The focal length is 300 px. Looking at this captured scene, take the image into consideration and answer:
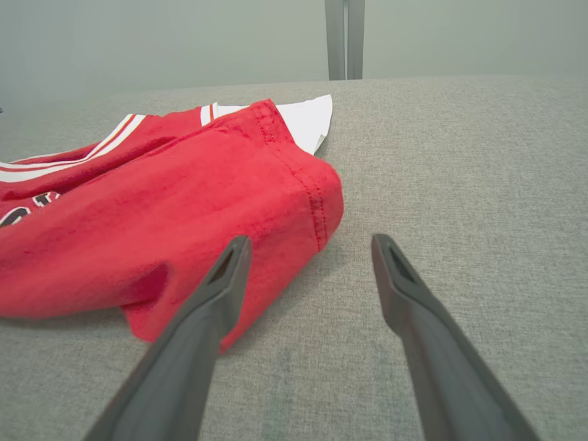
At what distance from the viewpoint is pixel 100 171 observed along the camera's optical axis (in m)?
0.243

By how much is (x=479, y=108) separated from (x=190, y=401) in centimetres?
33.4

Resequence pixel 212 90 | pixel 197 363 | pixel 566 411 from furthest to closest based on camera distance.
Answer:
pixel 212 90
pixel 566 411
pixel 197 363

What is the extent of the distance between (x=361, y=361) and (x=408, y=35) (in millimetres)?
654

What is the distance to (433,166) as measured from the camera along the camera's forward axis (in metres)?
0.229

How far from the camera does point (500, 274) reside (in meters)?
0.165

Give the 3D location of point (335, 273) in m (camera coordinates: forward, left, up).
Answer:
(0.177, -0.025, -0.031)

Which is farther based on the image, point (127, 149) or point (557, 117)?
point (557, 117)

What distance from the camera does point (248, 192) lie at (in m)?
0.172

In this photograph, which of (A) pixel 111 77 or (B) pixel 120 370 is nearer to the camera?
(B) pixel 120 370

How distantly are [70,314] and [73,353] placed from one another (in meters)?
0.026

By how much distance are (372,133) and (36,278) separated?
262 mm

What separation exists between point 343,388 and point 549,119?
0.970ft

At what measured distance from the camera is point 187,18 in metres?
0.627

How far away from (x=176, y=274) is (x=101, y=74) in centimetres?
82.7

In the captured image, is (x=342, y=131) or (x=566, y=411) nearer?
(x=566, y=411)

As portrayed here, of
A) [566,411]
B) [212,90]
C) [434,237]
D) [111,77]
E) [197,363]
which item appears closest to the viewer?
[197,363]

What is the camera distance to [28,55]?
733 mm

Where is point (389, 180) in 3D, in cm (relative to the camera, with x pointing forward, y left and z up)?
(22.4, -7.2, 3.0)

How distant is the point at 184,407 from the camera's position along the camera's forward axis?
0.197ft

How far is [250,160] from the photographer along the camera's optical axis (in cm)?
18.9

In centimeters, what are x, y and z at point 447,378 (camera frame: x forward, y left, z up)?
(6.0, -3.1, -3.2)

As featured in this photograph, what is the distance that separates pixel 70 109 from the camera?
418 mm
